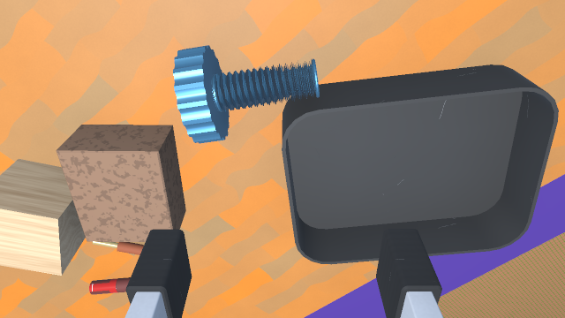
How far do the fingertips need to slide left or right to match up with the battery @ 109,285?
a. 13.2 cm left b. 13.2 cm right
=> a. 13.2 cm left
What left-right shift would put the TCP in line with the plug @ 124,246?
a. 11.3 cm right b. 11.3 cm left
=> b. 11.3 cm left
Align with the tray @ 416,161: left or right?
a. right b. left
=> a. right
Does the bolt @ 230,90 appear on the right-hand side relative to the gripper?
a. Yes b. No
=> b. No
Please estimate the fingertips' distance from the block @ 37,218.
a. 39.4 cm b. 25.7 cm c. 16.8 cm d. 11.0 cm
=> c. 16.8 cm
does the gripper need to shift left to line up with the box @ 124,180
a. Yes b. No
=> a. Yes
